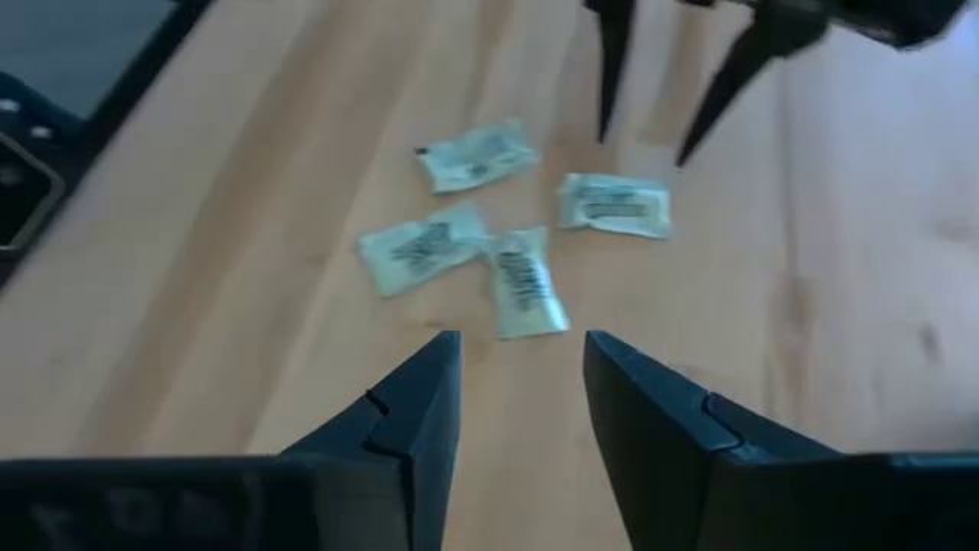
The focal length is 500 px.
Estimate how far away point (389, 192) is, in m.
0.267
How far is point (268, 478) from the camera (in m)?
0.034
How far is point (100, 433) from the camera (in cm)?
20.8
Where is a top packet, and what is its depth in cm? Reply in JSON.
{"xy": [614, 204], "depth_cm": 27.0}
